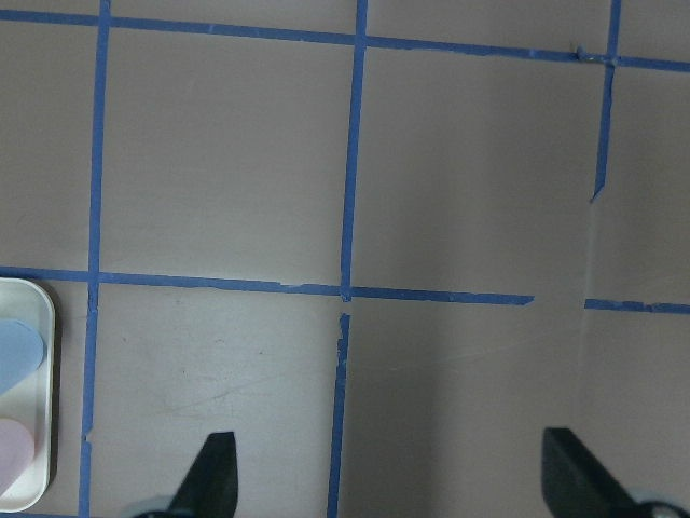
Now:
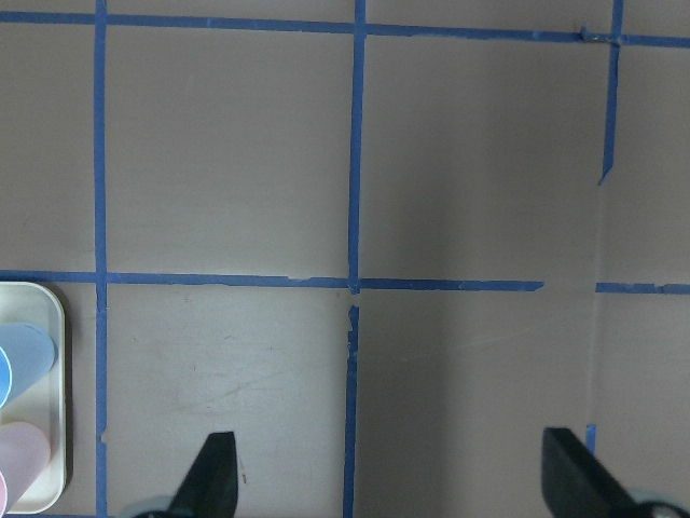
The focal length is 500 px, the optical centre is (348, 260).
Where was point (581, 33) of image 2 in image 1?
[577, 53]
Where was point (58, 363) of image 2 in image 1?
[47, 361]
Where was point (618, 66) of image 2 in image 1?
[612, 87]
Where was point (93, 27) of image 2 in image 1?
[96, 29]
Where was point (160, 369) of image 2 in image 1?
[148, 371]
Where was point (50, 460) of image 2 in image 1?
[33, 458]
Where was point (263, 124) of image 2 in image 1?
[261, 130]
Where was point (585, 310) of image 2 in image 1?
[574, 326]
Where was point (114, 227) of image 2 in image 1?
[109, 227]
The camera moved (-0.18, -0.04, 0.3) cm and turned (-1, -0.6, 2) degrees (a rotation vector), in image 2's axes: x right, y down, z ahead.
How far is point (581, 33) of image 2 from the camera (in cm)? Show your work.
In image 1: (577, 53)
Lens distortion: small
Without the rotation = (577, 53) rotated by (1, 0.6, -2) degrees = (578, 34)
Shift in x = 578 - 581 = -3 px, too small to triangulate
Estimated depth ≈ 47.3 cm
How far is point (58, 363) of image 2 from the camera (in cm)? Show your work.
In image 1: (47, 361)
Lens distortion: small
Without the rotation = (47, 361) rotated by (1, 0.6, -2) degrees = (59, 362)
Shift in x = 59 - 58 = 1 px, too small to triangulate
Estimated depth ≈ 46.6 cm
